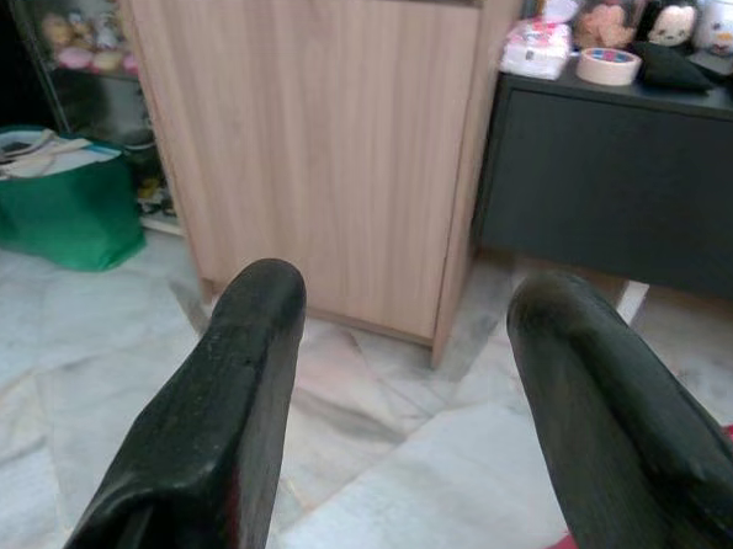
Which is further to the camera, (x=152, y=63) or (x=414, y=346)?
(x=414, y=346)

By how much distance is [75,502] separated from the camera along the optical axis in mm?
832

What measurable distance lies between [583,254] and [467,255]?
0.231 meters

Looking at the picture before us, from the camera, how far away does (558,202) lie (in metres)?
0.917

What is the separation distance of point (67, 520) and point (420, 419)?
24.57 inches

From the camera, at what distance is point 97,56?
1211mm

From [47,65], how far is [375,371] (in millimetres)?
1097

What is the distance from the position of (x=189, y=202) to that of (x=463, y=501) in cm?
76.6

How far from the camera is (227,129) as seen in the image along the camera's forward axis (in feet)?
2.841

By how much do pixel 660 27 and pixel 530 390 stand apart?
1.116m

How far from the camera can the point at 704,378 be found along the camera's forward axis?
105.8 centimetres

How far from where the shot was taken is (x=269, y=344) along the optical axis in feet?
0.237

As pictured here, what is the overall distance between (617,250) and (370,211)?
47.9 cm

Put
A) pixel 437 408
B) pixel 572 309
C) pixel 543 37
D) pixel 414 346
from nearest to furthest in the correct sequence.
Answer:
pixel 572 309 < pixel 543 37 < pixel 437 408 < pixel 414 346

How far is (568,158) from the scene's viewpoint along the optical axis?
0.864m

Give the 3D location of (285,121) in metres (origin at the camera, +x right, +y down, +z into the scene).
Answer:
(-0.134, -0.251, 0.816)

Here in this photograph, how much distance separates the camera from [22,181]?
3.692 ft

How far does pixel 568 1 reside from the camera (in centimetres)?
79.4

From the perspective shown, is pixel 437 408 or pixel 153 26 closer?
pixel 153 26

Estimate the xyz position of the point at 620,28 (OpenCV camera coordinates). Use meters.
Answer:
(0.469, -0.455, 0.912)

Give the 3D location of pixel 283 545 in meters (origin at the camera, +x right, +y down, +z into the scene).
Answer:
(-0.131, 0.429, 0.783)

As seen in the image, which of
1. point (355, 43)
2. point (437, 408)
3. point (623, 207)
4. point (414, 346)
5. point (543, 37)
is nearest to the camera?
point (355, 43)

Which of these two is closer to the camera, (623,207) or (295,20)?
(295,20)
